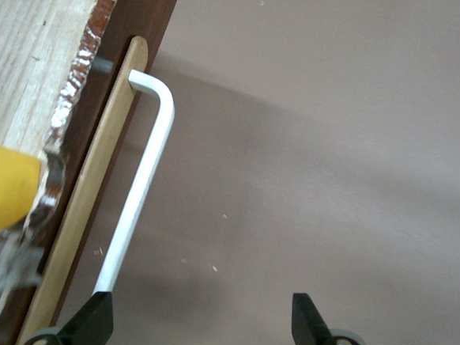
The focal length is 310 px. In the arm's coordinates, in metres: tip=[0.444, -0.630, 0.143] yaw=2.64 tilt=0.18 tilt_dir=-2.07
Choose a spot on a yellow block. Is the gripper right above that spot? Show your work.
Yellow block: at (1, 174)
Going straight down, the gripper lands at: (212, 267)
Offset right in the picture ≈ -0.095 m
Offset up in the picture ≈ 0.071 m
Picture right, in the arm's axes = (cos(yaw), sin(yaw)) = (cos(2.64), sin(2.64)) = (-0.877, 0.481)
Picture up, in the arm's axes = (-sin(yaw), cos(yaw)) = (-0.481, -0.877)
Move = offset right × picture right + offset up × picture up = -0.095 × (-0.877, 0.481) + 0.071 × (-0.481, -0.877) = (0.049, -0.108) m
New position = tip + move = (0.444, -0.630) + (0.049, -0.108) = (0.493, -0.738) m
Distance to move = √(0.049² + (-0.108)²) = 0.119 m
Lined up (within 0.02 m)? 0.119 ≥ 0.02, so no
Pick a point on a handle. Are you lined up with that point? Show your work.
Handle: at (142, 82)
Going straight down, the gripper lands at: (212, 267)
Offset right in the picture ≈ -0.032 m
Offset up in the picture ≈ 0.125 m
Picture right, in the arm's axes = (cos(yaw), sin(yaw)) = (cos(2.64), sin(2.64)) = (-0.877, 0.481)
Picture up, in the arm's axes = (-sin(yaw), cos(yaw)) = (-0.481, -0.877)
Move = offset right × picture right + offset up × picture up = -0.032 × (-0.877, 0.481) + 0.125 × (-0.481, -0.877) = (-0.032, -0.125) m
New position = tip + move = (0.444, -0.630) + (-0.032, -0.125) = (0.412, -0.755) m
Distance to move = √((-0.032)² + (-0.125)²) = 0.129 m
Lined up (within 0.02 m)? 0.129 ≥ 0.02, so no
